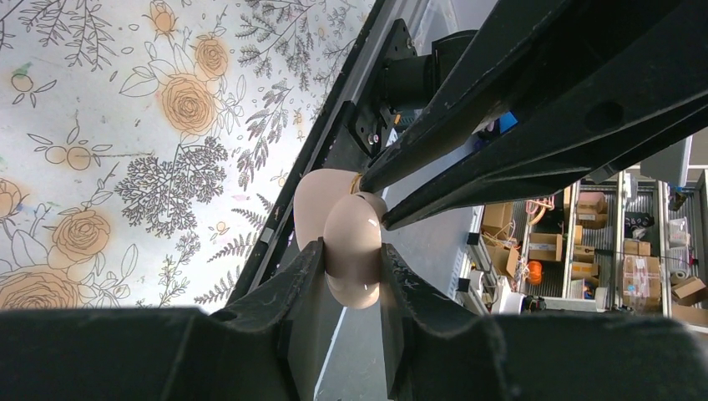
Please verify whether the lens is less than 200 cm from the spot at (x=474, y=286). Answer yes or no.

yes

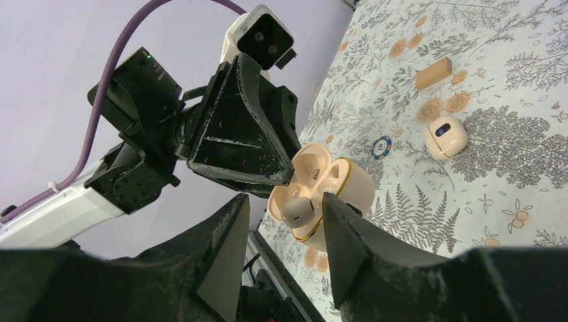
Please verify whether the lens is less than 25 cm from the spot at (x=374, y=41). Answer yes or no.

no

